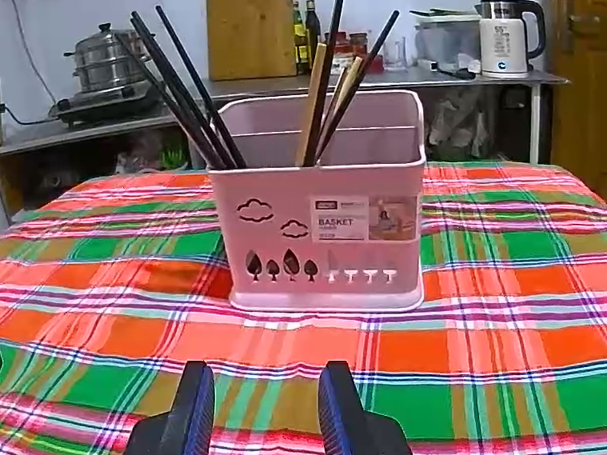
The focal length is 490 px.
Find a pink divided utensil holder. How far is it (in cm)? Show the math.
Position in the image: (329, 238)
Opposite edges: (216, 207), (419, 199)
Size in the image = sqrt((419 - 216)**2 + (207 - 199)**2) = 203 px
True size ~ 13.9 cm
Distance from the camera = focal length * true size / size in the image = 490 * 13.9 / 203 = 33.6 cm
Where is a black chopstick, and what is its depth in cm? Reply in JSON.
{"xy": [338, 108], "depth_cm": 31.3}
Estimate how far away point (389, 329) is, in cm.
32.3
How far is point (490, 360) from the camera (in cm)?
27.6
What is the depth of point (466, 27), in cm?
138.3
